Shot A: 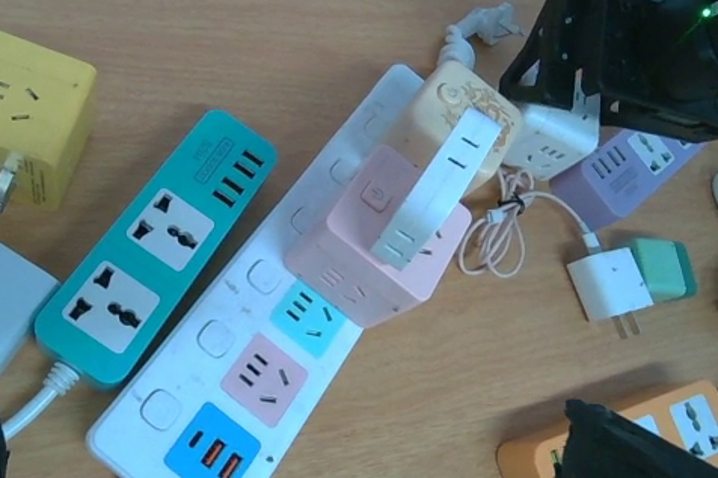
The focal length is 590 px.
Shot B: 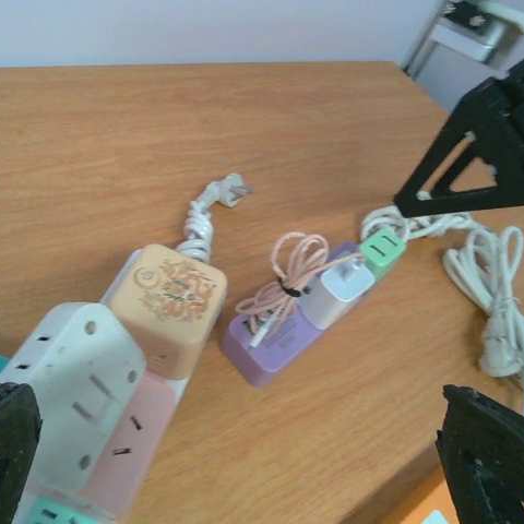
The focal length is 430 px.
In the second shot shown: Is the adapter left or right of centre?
Left.
